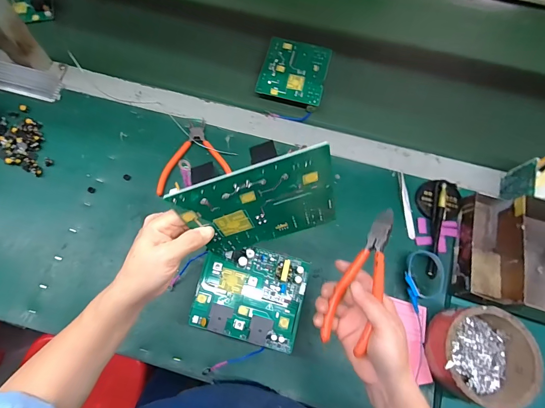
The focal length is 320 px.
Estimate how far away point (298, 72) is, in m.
0.572
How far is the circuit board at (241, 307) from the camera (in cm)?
39.7
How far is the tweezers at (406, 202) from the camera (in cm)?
51.5
